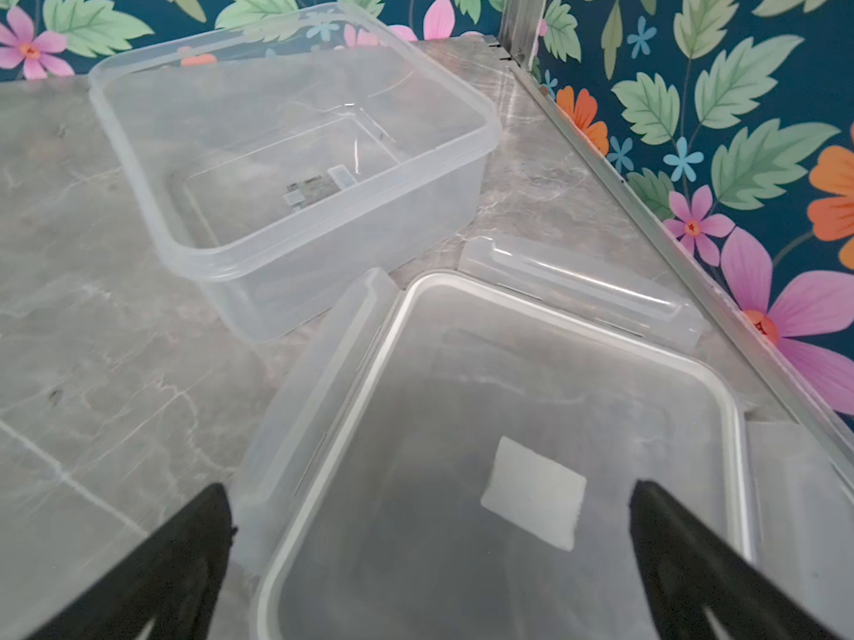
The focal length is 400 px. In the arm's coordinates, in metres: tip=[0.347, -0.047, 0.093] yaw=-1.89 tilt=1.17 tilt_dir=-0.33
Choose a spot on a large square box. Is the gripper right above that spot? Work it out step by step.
Large square box: at (300, 173)
Spot straight below the gripper: (415, 560)
Error right in the image: about -0.085 m
Error up in the image: about 0.216 m
Image right, in the arm's axes = (cos(yaw), sin(yaw)) = (cos(-1.89), sin(-1.89)) = (-0.314, -0.949)
Image up, in the arm's axes = (-sin(yaw), cos(yaw)) = (0.949, -0.314)
Move = error right * image right + error up * image up = -0.085 * (-0.314, -0.949) + 0.216 * (0.949, -0.314) = (0.232, 0.013) m
Goal = tip + move = (0.347, -0.047) + (0.232, 0.013) = (0.579, -0.034) m
Distance to move = sqrt(0.232^2 + 0.013^2) = 0.232 m
Lined up (within 0.02 m)? 0.232 >= 0.02, so no
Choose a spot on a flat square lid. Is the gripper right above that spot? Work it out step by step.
Flat square lid: at (512, 423)
Spot straight below the gripper: (415, 560)
Error right in the image: about 0.045 m
Error up in the image: about 0.052 m
Image right, in the arm's axes = (cos(yaw), sin(yaw)) = (cos(-1.89), sin(-1.89)) = (-0.314, -0.949)
Image up, in the arm's axes = (-sin(yaw), cos(yaw)) = (0.949, -0.314)
Move = error right * image right + error up * image up = 0.045 * (-0.314, -0.949) + 0.052 * (0.949, -0.314) = (0.035, -0.059) m
Goal = tip + move = (0.347, -0.047) + (0.035, -0.059) = (0.382, -0.106) m
Distance to move = sqrt(0.035^2 + (-0.059)^2) = 0.069 m
Lined up (within 0.02 m)? 0.069 >= 0.02, so no
